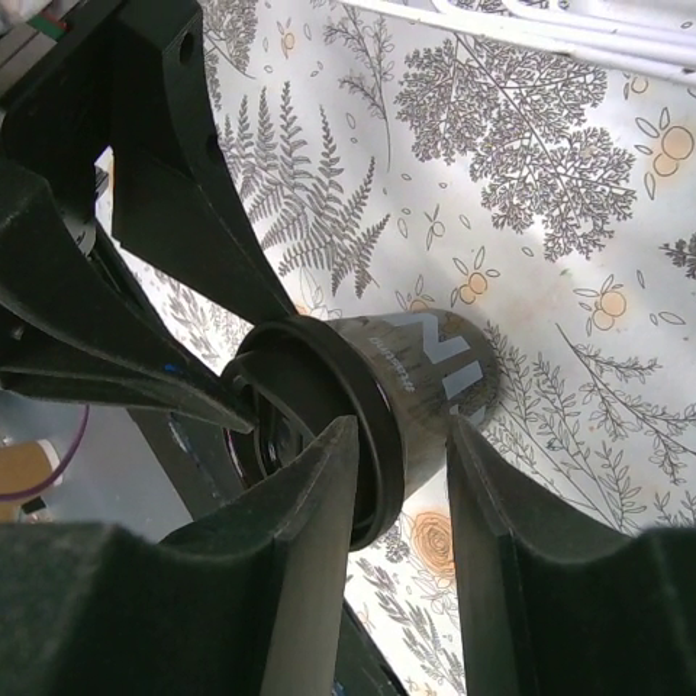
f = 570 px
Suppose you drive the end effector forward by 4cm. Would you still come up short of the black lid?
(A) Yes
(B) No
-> B
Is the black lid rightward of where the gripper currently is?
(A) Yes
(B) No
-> B
